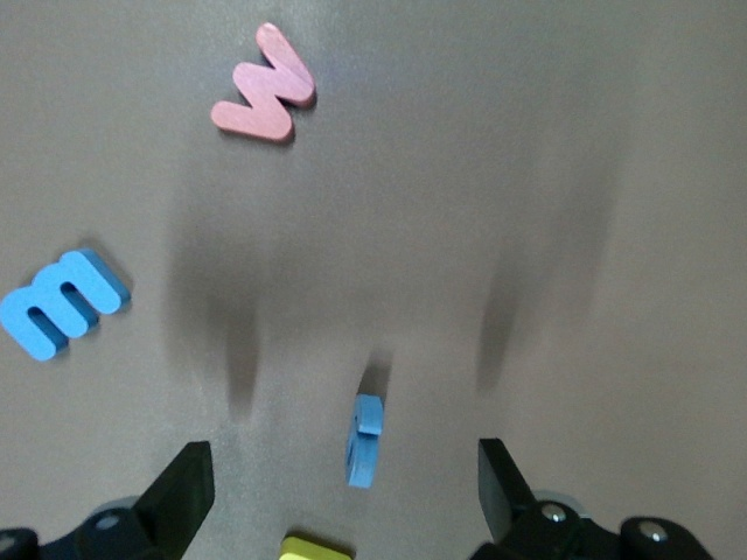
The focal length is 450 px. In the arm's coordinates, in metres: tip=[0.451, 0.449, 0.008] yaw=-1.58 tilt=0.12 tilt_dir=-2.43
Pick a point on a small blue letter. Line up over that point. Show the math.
Small blue letter: pixel (365, 439)
Going straight down, the gripper lands at: (346, 446)
Offset right in the image ≈ 0.007 m
Offset up in the image ≈ 0.007 m
Image right, in the arm's axes = (cos(yaw), sin(yaw)) = (cos(-1.58), sin(-1.58)) = (-0.009, -1.000)
Image up, in the arm's axes = (-sin(yaw), cos(yaw)) = (1.000, -0.009)
Move = offset right · image right + offset up · image up = 0.007 · (-0.009, -1.000) + 0.007 · (1.000, -0.009) = (0.007, -0.007) m
Target = tip + move = (0.451, 0.449) + (0.007, -0.007) = (0.458, 0.442) m
Distance to move = √(0.007² + (-0.007)²) = 0.010 m
Lined up already (within 0.02 m)? 0.010 < 0.02, so yes
